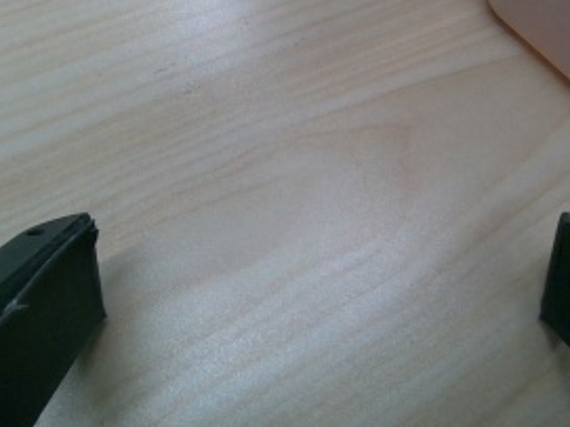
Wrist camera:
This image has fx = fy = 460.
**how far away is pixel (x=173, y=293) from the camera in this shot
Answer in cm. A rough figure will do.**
10 centimeters

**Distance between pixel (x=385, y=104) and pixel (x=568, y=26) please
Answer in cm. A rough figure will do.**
5 centimeters

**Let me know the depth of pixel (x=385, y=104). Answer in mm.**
123 millimeters

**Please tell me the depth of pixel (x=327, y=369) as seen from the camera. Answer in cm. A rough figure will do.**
9 centimeters

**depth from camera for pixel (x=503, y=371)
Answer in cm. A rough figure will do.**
9 centimeters

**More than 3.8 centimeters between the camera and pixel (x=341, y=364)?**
yes

